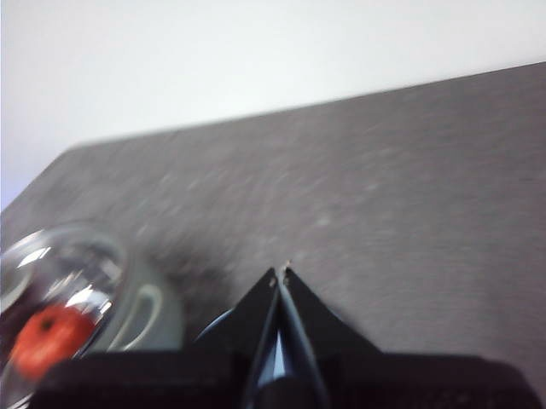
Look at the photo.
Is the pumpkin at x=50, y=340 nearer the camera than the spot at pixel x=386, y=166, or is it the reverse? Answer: The pumpkin at x=50, y=340
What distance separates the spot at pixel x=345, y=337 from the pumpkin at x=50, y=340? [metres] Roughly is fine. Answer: 0.40 metres
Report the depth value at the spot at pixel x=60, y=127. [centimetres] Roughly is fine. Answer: 99 centimetres
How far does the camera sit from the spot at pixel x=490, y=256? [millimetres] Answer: 407 millimetres
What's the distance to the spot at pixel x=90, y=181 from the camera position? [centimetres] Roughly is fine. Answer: 84 centimetres
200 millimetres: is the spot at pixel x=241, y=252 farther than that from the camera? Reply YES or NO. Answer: YES
